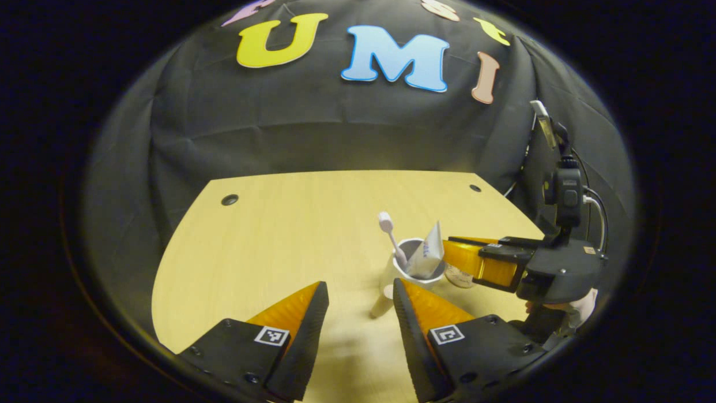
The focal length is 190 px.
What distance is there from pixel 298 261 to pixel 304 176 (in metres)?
0.364

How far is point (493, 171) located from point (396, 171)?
0.575 m

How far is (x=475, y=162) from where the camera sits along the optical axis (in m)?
0.754

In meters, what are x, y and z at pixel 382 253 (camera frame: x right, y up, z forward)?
(0.049, -0.119, 0.351)

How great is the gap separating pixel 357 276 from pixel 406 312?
226 mm

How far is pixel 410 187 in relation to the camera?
59.7cm

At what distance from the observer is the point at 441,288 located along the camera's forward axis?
286mm

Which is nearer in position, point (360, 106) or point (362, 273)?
point (362, 273)

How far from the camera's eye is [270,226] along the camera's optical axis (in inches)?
14.86

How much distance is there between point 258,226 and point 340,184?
0.953 feet

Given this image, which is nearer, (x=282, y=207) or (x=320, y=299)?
(x=320, y=299)

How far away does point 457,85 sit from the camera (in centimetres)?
49.9

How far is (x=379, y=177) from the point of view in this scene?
640 millimetres

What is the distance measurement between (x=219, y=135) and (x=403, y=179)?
0.725 metres

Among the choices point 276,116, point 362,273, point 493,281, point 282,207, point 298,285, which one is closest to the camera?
point 493,281

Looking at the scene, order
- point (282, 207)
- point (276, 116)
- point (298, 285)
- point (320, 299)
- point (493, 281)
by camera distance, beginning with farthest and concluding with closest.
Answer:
point (276, 116)
point (282, 207)
point (298, 285)
point (493, 281)
point (320, 299)

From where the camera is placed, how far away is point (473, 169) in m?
0.779

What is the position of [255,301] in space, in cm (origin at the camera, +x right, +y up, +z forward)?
(-17.0, -18.5, 22.3)

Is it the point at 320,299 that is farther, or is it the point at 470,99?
the point at 470,99

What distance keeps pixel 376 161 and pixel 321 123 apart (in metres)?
0.266

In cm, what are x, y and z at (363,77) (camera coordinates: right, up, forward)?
(1.7, 47.6, 48.3)

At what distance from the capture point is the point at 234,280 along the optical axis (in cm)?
24.6

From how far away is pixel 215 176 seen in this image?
582 mm
